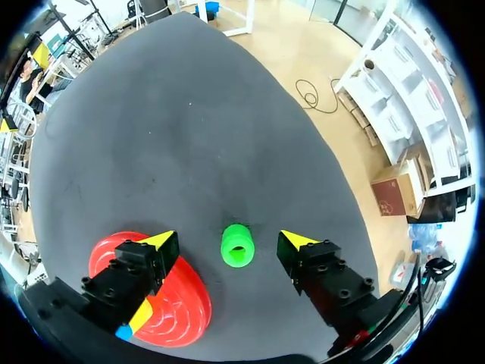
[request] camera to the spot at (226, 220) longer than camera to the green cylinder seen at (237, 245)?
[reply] Yes.
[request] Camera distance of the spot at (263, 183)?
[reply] 15.9 centimeters.
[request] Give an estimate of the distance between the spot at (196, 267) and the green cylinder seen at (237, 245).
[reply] 7.6 centimeters.
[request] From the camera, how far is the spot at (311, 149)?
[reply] 16.3 centimeters.
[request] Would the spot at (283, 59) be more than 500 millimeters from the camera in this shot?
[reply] Yes.
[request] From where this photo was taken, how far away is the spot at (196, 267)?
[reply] 14.7 centimeters.
